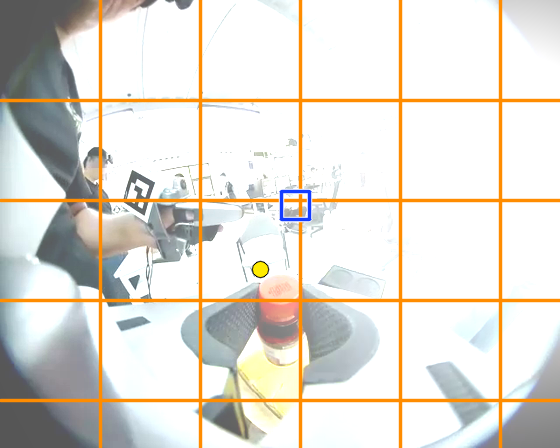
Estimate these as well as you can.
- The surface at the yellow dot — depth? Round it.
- 6 feet
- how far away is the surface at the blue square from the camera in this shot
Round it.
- 10 feet
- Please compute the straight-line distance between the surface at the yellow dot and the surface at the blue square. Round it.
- 5 feet
